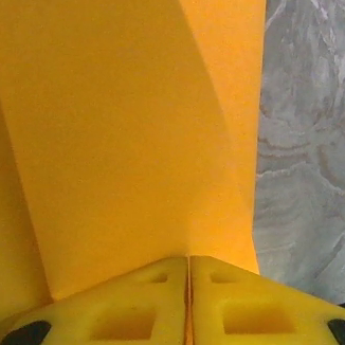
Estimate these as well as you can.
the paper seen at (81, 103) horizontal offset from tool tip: left: 1.6 centimetres
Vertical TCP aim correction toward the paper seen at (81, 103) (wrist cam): up
